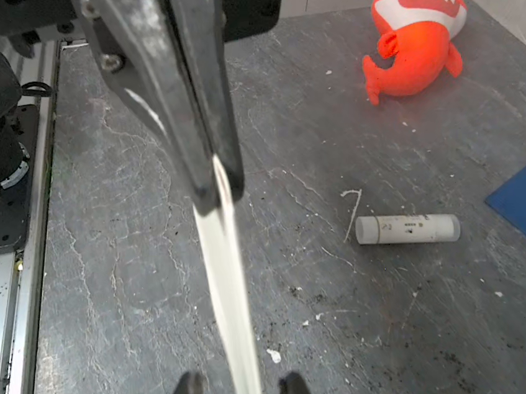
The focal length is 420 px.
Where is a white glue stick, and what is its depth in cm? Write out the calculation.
Pixel: (407, 228)
Opposite edges: (353, 230), (460, 228)
Apparent size = sqrt((460 - 353)^2 + (230 - 228)^2) = 107 px
Actual size: about 10.4 cm
Distance from the camera = focal length * actual size / apparent size = 420 * 10.4 / 107 = 40.8 cm
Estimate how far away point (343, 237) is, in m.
0.423
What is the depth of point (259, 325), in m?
0.365
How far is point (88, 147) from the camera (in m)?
0.497
